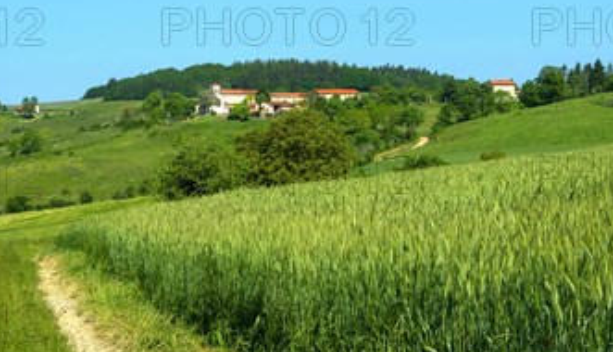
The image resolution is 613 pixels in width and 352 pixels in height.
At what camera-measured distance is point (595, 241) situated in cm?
685

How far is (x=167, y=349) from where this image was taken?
10638mm

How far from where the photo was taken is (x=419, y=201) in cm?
1592

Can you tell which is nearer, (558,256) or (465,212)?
(558,256)

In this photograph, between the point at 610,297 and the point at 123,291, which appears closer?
the point at 610,297

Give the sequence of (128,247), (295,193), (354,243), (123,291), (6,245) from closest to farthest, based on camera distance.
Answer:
(354,243) < (123,291) < (128,247) < (295,193) < (6,245)

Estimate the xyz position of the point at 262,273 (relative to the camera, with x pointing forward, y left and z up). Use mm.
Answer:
(10181, 521, -1149)

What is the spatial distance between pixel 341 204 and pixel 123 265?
16.1 feet

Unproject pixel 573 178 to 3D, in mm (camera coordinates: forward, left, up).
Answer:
(15519, -4875, -52)

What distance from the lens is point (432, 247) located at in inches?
328

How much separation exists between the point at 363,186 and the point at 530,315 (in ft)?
68.8

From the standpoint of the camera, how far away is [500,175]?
21158mm

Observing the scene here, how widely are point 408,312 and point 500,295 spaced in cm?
96

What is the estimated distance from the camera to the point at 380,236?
9786 millimetres

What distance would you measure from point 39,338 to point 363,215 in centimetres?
501

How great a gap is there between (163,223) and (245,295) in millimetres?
10739

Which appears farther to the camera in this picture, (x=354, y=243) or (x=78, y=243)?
(x=78, y=243)

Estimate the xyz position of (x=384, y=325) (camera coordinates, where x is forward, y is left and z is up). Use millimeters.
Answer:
(7518, -684, -1308)

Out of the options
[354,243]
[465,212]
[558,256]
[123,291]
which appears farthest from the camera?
[123,291]

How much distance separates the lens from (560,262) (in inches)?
253

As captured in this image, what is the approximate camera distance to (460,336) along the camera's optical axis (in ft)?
21.2

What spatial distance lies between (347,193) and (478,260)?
596 inches

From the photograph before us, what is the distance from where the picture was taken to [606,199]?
1055 cm
